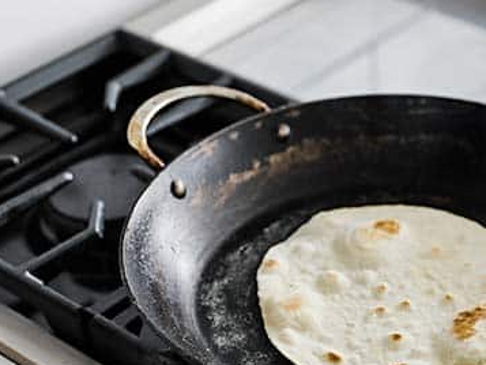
Q: Give me the depth of the flour tortilla. In m, please. Just the number.
A: 1.31
Q: what length is the burner cap located at x=94, y=187
In m, please. Just the number.
A: 0.09
Q: Please estimate how far the flour tortilla located at x=394, y=298 lies from the burner cap located at x=94, y=187. In m, please. Just the number.
A: 0.27
